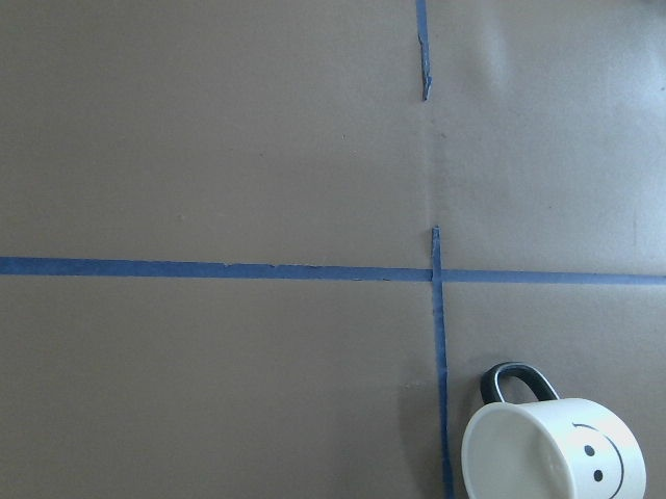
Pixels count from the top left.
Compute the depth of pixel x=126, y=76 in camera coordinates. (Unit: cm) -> 29.4 centimeters
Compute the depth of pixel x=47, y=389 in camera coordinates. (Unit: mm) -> 251 millimeters
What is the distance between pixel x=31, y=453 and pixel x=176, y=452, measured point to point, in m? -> 0.072 meters
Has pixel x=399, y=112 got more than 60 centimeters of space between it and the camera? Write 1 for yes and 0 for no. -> 0
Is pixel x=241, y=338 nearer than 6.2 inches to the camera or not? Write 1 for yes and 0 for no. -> 0
